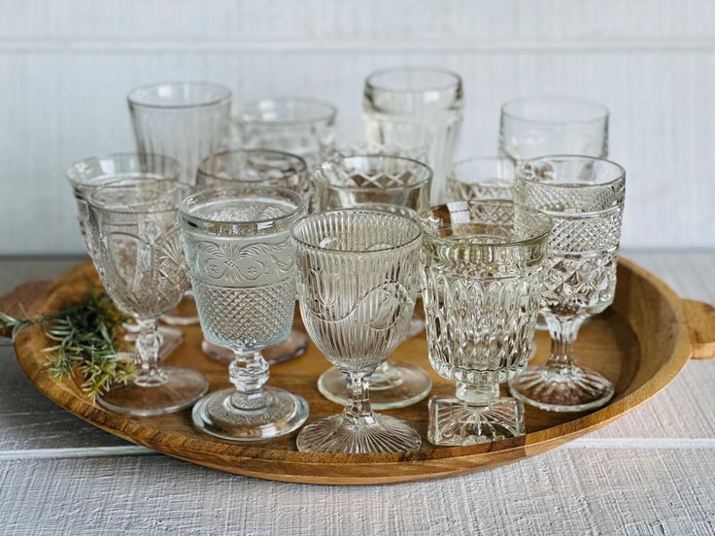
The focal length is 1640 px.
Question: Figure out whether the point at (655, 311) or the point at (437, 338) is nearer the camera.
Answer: point at (437, 338)

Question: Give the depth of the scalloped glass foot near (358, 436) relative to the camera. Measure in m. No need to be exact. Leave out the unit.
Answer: 0.99

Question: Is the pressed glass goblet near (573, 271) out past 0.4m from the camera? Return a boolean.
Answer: true

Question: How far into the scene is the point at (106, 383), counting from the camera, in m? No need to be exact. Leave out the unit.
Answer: 1.07

